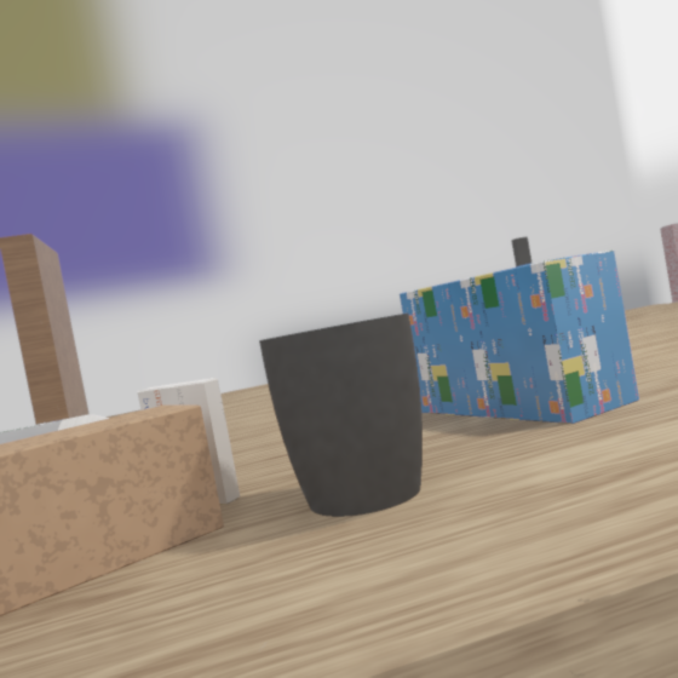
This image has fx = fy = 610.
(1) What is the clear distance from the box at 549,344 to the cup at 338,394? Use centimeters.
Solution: 10 centimeters
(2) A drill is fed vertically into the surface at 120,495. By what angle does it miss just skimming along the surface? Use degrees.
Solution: 0°
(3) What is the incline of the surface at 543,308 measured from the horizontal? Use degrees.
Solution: 90°
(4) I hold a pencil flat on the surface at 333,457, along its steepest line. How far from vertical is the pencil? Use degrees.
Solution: 8°
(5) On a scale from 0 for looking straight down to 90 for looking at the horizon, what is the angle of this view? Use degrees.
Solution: 88°
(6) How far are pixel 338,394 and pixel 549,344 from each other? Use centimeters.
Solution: 15 centimeters
